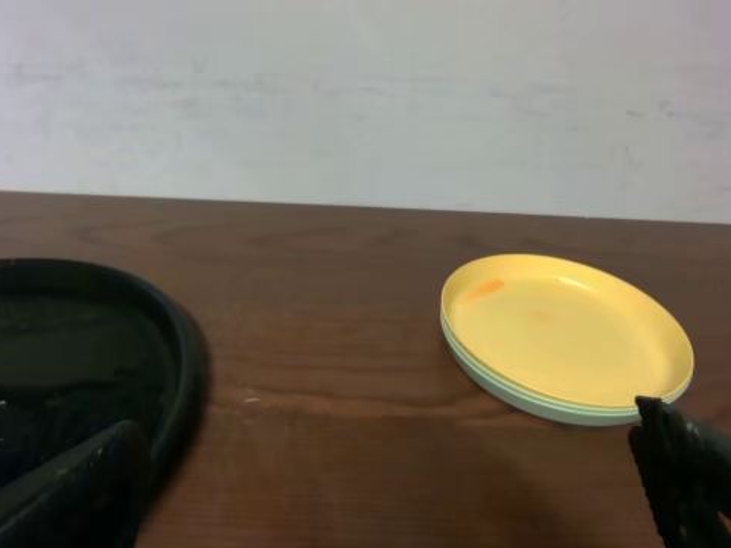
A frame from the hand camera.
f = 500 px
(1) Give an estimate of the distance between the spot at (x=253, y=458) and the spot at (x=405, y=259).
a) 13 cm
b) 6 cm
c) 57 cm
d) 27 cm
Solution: d
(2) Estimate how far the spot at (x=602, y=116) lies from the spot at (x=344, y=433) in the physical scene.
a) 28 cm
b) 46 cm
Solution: b
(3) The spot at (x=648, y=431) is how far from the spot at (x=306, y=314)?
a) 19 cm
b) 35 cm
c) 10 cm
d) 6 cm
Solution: b
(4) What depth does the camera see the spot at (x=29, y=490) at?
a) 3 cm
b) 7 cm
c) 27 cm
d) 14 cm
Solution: b
